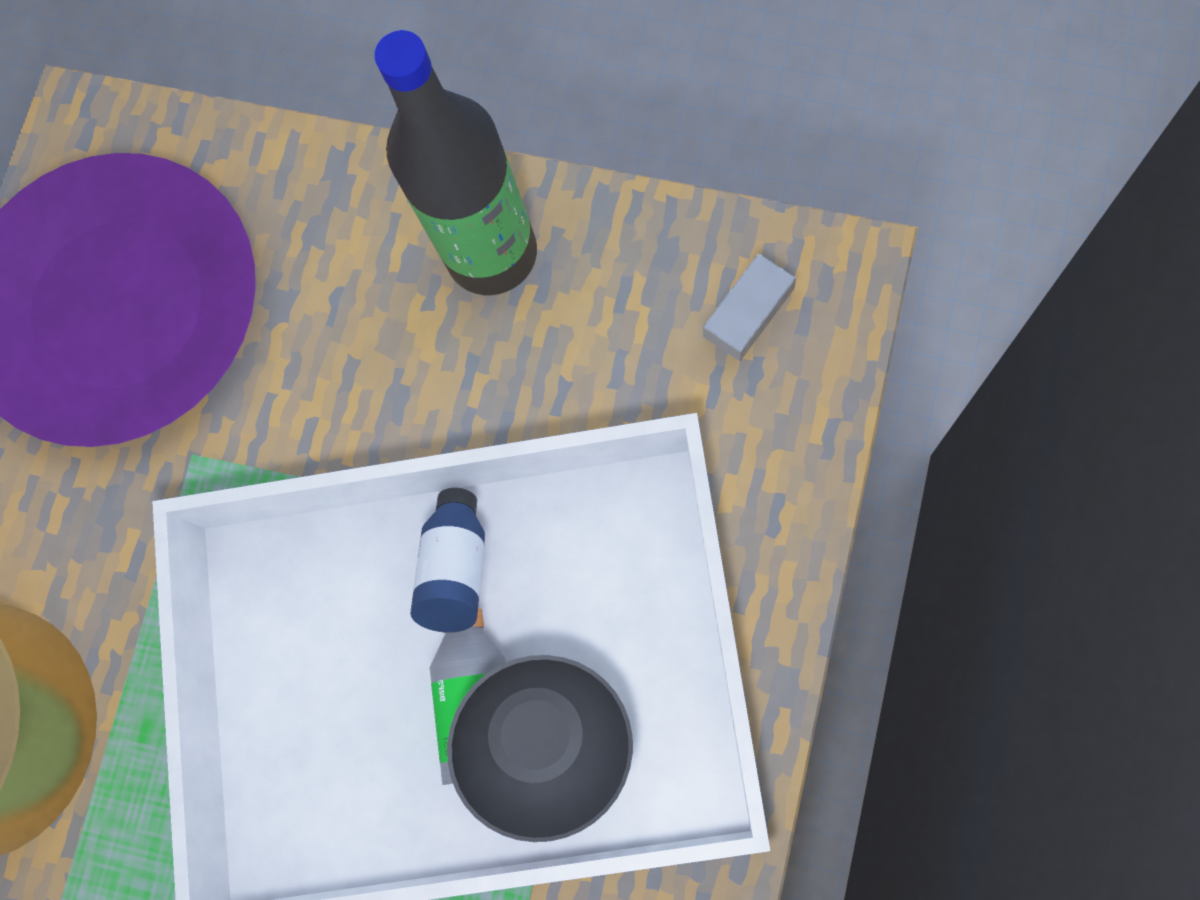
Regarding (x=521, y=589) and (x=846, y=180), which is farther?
(x=846, y=180)

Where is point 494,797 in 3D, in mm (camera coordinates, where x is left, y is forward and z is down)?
(72, 859, 236)

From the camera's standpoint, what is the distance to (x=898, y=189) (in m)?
1.779

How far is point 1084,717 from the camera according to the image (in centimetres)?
69.0

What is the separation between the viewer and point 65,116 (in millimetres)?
1091

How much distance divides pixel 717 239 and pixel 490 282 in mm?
184

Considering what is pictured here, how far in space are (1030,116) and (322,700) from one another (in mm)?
1341

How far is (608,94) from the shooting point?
185.4 centimetres

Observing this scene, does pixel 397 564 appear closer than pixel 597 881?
No

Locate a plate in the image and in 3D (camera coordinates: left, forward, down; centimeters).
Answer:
(118,298), at (39.6, 104.2, -12.5)

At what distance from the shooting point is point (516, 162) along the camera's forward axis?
104.2 cm

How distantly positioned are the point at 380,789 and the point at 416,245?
429 millimetres

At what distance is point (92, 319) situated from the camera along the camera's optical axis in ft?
3.412

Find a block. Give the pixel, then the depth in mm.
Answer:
[749,307], 968 mm

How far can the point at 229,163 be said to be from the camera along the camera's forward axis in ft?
3.497

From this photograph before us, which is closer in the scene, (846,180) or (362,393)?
(362,393)

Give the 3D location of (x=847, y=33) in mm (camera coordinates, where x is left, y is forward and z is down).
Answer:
(-360, 1841, -606)

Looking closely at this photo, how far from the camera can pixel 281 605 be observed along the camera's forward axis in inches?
38.12

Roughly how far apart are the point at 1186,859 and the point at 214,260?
0.828 metres
